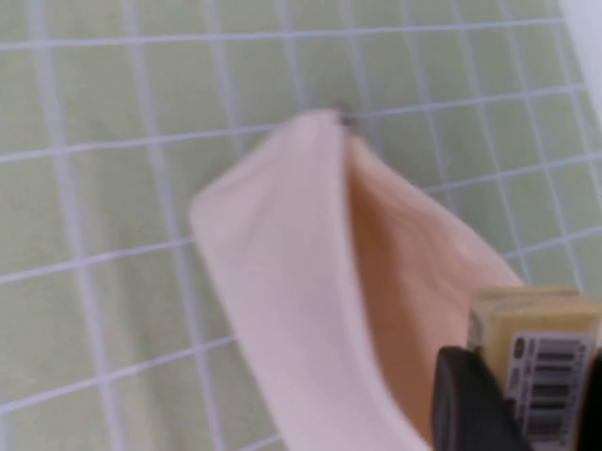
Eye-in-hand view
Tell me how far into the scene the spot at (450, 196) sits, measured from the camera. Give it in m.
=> 0.322 m
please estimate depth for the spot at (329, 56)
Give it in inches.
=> 11.9 in
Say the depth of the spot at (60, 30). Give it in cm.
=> 24.5 cm
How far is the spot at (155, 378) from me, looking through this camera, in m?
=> 0.234 m
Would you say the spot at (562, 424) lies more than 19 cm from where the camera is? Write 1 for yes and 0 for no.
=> 0
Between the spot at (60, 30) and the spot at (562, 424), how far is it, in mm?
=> 238 mm
